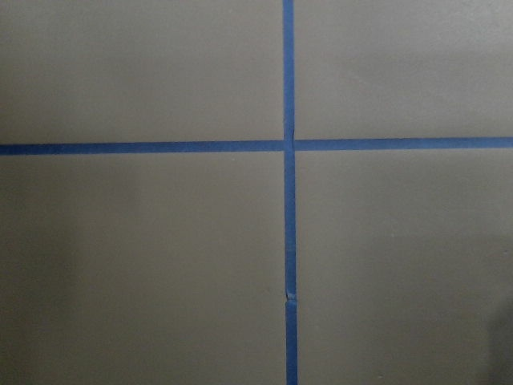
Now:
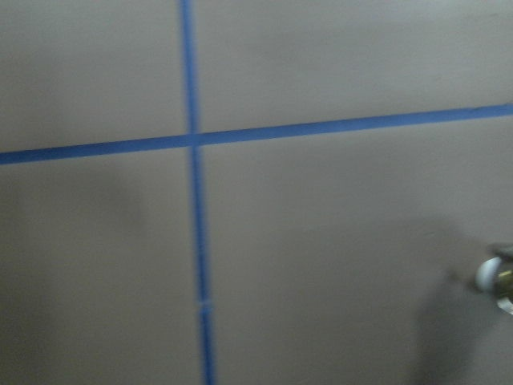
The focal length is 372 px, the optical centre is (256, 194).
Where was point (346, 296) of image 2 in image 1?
[423, 302]
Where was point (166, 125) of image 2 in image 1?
[264, 130]
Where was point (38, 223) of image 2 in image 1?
[142, 211]
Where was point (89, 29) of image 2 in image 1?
[200, 39]
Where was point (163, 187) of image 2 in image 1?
[257, 187]
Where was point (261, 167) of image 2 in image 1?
[350, 174]
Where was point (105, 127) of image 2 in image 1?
[209, 129]
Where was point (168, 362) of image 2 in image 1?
[251, 349]
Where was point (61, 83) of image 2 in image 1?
[172, 87]
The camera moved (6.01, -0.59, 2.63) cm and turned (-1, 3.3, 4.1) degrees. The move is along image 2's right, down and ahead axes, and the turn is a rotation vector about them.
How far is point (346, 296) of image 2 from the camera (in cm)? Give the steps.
Match in image 1: (423, 302)
Lens distortion: small
Corrected for the turn = (423, 302) rotated by (1, -3.3, -4.1) degrees = (404, 281)
Shift in x = 404 - 346 = 58 px
Pixels from centre = 404 - 256 = 148 px
Depth = (focal length * move right - pixels from centre * move ahead) / shift = (372 * 6.01 - 148 * 2.63) / 58 = (2235.72 - 389.24) / 58 = 1846.48 / 58 = 31.8 cm
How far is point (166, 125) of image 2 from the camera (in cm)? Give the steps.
Match in image 1: (264, 130)
Lens distortion: small
Corrected for the turn = (264, 130) rotated by (1, -3.3, -4.1) degrees = (238, 124)
Shift in x = 238 - 166 = 72 px
Pixels from centre = 238 - 256 = -18 px
Depth = (focal length * move right - pixels from centre * move ahead) / shift = (372 * 6.01 - (-18) * 2.63) / 72 = (2235.72 - (-47.34)) / 72 = 2283.06 / 72 = 31.7 cm
